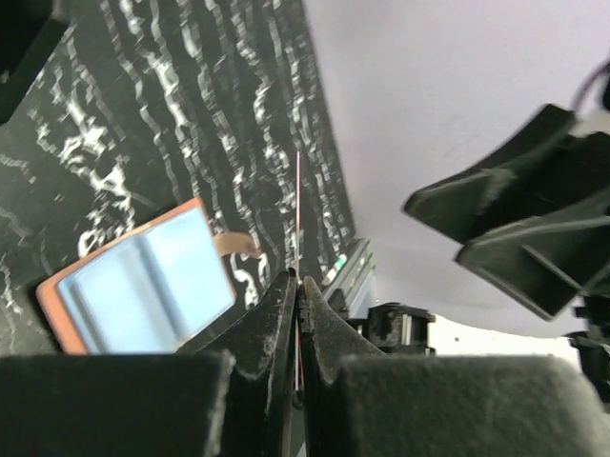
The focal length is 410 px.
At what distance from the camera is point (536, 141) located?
23.6 centimetres

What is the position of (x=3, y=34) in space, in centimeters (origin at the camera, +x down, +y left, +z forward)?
(-9.4, 14.6, 19.7)

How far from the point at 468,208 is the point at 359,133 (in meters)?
0.537

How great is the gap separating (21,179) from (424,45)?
0.612 metres

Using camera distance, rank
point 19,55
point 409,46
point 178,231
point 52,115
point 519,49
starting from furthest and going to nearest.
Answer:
point 409,46
point 519,49
point 178,231
point 52,115
point 19,55

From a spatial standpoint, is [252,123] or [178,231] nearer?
[178,231]

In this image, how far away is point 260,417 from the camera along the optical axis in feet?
0.161

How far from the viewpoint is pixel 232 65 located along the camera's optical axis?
460 millimetres

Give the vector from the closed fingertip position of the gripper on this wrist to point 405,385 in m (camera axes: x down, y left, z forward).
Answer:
(-0.007, -0.012, -0.117)

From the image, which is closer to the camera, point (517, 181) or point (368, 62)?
point (517, 181)

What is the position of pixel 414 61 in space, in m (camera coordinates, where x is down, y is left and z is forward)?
(-0.273, -0.178, 0.673)

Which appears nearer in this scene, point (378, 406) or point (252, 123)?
point (378, 406)

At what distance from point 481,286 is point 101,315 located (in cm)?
68.8

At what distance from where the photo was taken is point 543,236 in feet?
0.651

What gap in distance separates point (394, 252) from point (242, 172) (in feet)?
1.461

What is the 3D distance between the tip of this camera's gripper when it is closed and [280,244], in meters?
0.372

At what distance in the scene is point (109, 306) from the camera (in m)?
0.273

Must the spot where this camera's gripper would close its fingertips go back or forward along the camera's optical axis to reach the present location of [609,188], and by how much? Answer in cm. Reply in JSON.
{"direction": "forward", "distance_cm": 5.5}

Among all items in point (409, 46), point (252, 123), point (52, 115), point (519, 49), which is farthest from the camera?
point (409, 46)

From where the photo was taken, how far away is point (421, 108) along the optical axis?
0.694 metres

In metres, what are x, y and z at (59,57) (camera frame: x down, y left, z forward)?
(-0.114, 0.163, 0.270)

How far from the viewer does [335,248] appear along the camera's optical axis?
68.5 cm

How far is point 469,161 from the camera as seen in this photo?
697 millimetres

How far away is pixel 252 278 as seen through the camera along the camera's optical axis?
1.490 ft

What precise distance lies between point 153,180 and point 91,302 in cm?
11.5

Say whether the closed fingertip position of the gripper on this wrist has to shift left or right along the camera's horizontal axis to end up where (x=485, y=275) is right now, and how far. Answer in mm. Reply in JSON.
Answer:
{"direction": "right", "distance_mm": 89}

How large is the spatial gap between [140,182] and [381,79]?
50.6 cm
